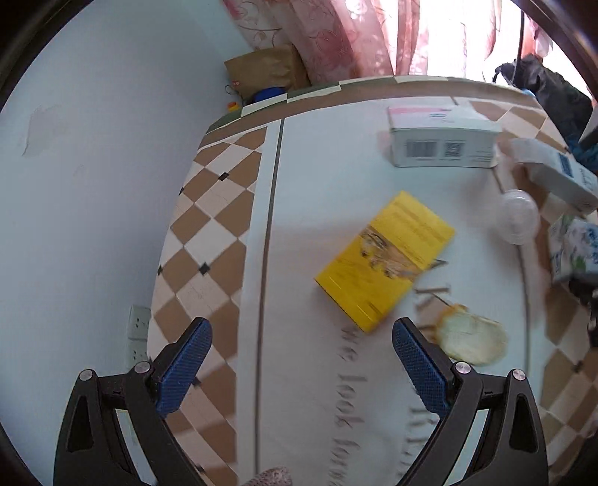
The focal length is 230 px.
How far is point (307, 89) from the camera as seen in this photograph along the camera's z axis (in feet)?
0.904

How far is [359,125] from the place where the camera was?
0.217 meters

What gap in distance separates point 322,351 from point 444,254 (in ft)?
0.385

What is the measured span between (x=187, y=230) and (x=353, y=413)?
0.852 feet

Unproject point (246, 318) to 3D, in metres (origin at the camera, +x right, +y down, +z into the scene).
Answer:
(-0.048, 0.057, 0.191)

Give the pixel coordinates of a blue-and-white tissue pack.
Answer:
[572,246]

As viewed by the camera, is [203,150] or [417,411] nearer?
[417,411]

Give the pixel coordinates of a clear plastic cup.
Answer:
(519, 217)

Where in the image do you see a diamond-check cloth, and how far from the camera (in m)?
(209, 224), 0.244 m

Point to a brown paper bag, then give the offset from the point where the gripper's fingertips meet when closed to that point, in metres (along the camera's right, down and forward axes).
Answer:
(265, 67), offset (-0.144, -0.792, 0.571)

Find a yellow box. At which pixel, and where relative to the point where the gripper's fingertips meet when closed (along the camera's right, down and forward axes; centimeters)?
[385,261], offset (5.8, -2.9, 2.1)

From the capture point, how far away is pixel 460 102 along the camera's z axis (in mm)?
181

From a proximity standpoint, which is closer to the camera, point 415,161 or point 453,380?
point 453,380

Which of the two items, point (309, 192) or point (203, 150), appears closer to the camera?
point (309, 192)

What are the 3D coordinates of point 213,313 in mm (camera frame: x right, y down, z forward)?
(-84, 58, 205)

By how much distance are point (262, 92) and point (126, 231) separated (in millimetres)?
755

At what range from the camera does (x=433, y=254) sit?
142 millimetres

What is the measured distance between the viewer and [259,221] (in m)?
0.219

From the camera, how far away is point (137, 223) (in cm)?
50.1

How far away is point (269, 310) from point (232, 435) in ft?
0.428

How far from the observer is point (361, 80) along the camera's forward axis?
24.6cm

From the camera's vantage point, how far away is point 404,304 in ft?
0.491
